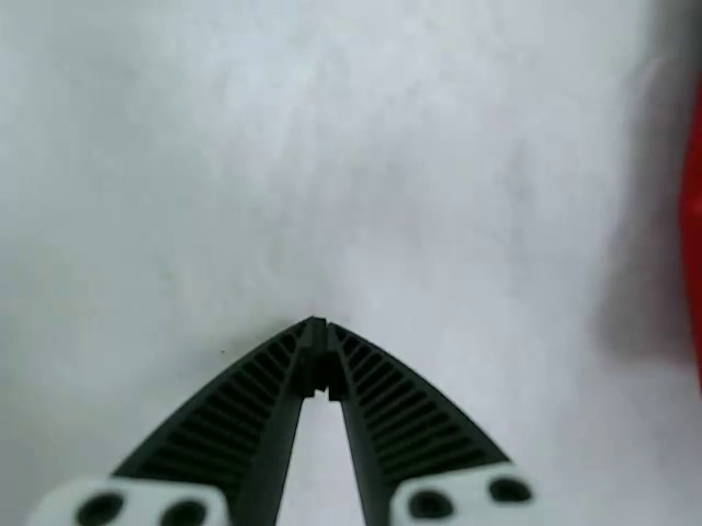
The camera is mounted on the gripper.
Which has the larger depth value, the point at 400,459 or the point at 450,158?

the point at 450,158

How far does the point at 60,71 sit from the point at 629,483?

189 mm

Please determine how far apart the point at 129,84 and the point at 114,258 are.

46 mm

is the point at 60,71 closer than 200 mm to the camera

yes

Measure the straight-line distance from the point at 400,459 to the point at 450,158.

78 mm

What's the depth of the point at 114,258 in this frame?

136 mm

